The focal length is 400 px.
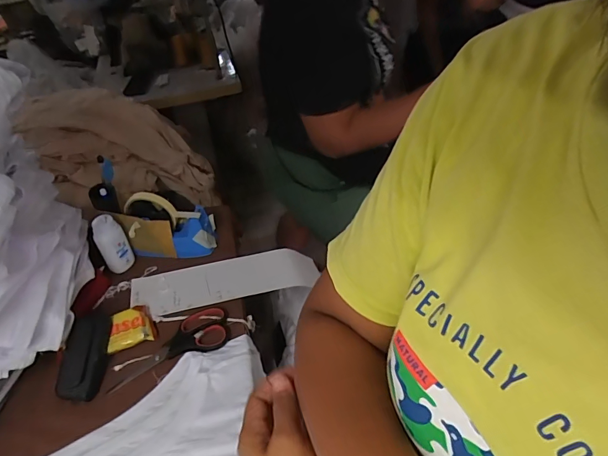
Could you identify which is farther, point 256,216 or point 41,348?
point 256,216

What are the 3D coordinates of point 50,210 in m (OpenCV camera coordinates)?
(-0.352, -0.025, 0.525)

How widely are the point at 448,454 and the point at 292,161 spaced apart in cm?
81.1

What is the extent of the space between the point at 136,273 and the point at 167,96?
82.6 centimetres

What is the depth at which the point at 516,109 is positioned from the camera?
21.1 cm

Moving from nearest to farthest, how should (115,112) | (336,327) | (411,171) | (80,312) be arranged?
(411,171) → (336,327) → (80,312) → (115,112)

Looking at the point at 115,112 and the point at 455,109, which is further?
the point at 115,112

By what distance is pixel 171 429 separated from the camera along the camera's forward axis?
465 mm

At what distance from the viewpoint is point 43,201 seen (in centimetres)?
51.4

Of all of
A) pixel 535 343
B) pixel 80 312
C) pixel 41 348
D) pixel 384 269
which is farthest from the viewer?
pixel 80 312

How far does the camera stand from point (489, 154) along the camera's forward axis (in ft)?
0.69

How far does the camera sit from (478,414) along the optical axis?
0.21 meters

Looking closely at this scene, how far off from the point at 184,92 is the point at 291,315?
32.61 inches

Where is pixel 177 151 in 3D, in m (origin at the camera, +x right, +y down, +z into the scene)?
(-0.277, -0.166, 0.851)

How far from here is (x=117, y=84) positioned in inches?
52.84

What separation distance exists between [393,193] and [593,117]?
0.11 metres

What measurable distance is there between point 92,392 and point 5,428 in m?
0.10

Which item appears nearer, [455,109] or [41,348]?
[455,109]

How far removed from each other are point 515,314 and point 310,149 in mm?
801

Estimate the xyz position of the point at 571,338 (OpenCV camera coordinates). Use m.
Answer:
(0.104, 0.044, 0.173)

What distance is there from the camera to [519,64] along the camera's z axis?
8.58 inches

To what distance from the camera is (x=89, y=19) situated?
1442 millimetres

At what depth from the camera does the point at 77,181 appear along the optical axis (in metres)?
0.67
